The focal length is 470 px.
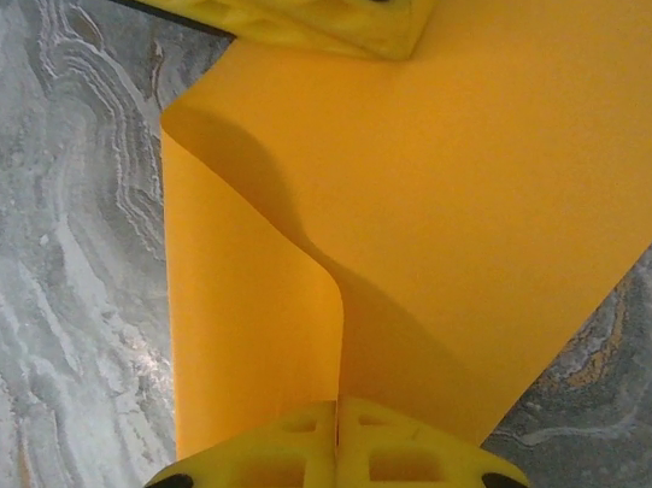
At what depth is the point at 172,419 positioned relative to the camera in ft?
0.35

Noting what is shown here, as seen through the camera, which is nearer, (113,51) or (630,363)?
(630,363)

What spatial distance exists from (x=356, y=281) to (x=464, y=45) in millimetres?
55

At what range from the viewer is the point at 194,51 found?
0.12 metres

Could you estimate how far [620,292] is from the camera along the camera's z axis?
0.292 ft

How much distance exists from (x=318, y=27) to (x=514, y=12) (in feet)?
0.14

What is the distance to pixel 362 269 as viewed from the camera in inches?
3.92

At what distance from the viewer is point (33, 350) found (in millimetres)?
119

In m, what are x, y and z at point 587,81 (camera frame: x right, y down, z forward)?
(0.052, -0.032, 0.092)

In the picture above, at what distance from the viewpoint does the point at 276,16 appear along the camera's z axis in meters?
0.08

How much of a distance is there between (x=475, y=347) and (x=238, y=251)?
0.177ft

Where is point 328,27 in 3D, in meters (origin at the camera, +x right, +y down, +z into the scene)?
(0.000, -0.039, 0.084)

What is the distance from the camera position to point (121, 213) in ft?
0.38

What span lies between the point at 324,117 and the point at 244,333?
50mm

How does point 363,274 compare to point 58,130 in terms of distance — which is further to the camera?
point 58,130

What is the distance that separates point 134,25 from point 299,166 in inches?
2.40

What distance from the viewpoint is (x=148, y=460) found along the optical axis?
0.11 m

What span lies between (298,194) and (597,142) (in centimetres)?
6.1

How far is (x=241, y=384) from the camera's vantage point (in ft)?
0.33

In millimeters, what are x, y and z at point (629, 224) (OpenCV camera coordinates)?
(58, -4, 89)

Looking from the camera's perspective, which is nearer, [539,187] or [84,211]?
[539,187]
